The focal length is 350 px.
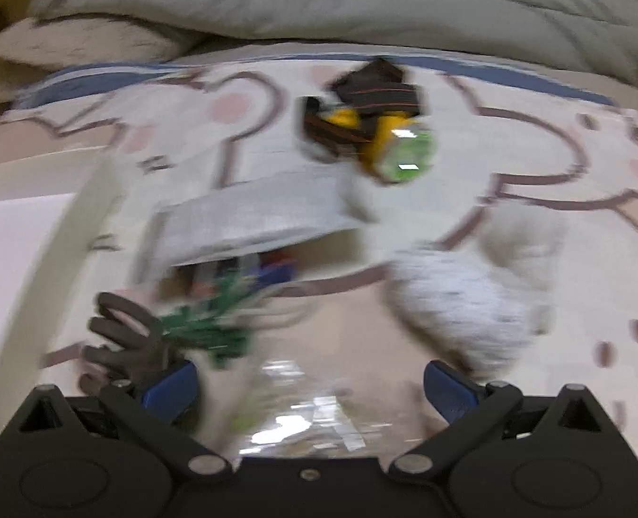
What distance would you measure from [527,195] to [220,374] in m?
0.254

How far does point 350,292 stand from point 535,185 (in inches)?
7.31

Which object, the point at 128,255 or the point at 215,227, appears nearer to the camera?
the point at 215,227

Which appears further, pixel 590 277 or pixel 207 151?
pixel 207 151

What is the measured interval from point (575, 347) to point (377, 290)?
5.15 inches

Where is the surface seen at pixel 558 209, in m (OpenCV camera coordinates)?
(0.190, -0.042, 0.232)

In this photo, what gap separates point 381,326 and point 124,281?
0.176 metres

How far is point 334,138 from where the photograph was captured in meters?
0.250

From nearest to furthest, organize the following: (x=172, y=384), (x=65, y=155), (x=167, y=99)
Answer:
1. (x=172, y=384)
2. (x=65, y=155)
3. (x=167, y=99)

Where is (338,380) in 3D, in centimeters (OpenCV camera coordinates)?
(1.0, 6.2, 17.4)

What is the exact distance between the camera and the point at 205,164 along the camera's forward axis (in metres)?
0.289

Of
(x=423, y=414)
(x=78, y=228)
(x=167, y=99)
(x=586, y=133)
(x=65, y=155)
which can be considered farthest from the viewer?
(x=167, y=99)

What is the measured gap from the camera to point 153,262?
0.609 feet

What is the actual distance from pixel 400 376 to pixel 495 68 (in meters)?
0.401

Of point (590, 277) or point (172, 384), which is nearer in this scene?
point (172, 384)

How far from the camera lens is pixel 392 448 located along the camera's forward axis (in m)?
0.150

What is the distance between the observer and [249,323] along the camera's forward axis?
0.628ft

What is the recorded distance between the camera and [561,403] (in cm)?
6.8

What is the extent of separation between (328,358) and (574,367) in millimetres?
147

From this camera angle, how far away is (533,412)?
7.4cm

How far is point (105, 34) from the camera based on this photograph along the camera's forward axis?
40.7cm

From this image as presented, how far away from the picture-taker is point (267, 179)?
8.71 inches

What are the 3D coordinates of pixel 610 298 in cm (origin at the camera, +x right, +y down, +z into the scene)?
(20.2, 2.4, 18.2)
